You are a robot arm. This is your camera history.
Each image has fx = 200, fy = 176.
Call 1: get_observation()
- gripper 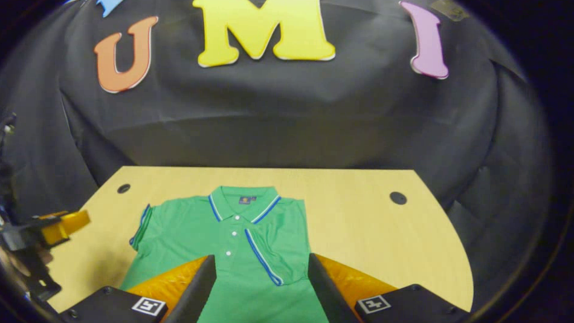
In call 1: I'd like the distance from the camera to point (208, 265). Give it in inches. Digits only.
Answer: 5
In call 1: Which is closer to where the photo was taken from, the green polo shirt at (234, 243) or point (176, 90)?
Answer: green polo shirt at (234, 243)
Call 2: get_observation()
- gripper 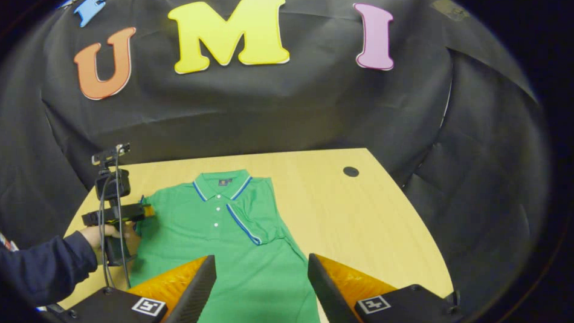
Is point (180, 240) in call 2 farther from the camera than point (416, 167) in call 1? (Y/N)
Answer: N
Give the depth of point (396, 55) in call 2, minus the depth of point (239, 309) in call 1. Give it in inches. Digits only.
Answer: 13
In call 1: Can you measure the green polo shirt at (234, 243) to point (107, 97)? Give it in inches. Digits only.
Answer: 27
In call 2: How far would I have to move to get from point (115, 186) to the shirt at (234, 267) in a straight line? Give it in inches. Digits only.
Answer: 11
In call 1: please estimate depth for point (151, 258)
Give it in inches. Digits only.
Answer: 10
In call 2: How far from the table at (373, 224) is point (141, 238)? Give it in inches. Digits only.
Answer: 23
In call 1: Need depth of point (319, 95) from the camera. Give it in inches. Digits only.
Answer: 18
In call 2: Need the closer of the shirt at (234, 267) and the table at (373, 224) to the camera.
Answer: shirt
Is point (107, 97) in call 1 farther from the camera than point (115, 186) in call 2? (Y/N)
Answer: Y
